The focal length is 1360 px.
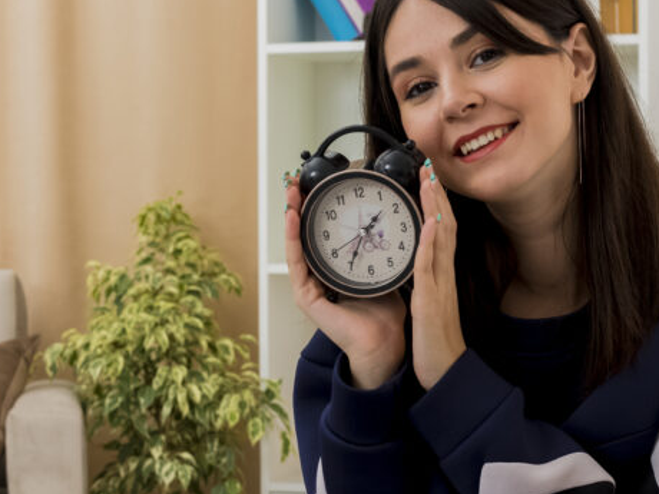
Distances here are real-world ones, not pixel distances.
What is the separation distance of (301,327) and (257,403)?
1.12 ft

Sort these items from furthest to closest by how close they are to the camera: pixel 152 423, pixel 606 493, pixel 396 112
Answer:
pixel 152 423, pixel 396 112, pixel 606 493

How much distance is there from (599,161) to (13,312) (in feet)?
7.30

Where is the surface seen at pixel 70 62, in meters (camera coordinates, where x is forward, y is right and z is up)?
(3.88, -0.70, 0.50)

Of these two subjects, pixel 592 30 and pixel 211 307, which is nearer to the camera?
pixel 592 30

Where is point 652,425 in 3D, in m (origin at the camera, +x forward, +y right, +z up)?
(1.20, 0.29, -0.16)

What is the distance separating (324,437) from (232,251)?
2.52 metres

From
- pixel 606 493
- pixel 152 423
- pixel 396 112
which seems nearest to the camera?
pixel 606 493

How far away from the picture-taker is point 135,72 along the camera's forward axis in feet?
12.5

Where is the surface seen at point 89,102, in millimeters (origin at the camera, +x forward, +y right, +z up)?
(3865, -651, 393)

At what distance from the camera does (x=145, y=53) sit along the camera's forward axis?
3816 mm

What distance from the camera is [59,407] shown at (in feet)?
9.27

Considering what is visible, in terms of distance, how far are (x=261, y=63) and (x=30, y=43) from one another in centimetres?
82

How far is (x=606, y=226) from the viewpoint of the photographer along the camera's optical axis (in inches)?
50.9

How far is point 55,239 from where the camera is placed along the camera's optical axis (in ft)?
12.5

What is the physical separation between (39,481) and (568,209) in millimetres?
1677

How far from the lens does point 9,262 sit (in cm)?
388

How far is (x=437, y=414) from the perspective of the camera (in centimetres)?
120

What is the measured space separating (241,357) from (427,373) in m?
2.53

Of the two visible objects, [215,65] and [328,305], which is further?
[215,65]

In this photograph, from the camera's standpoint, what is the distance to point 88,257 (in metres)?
3.84

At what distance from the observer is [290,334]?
11.2ft

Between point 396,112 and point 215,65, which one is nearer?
point 396,112
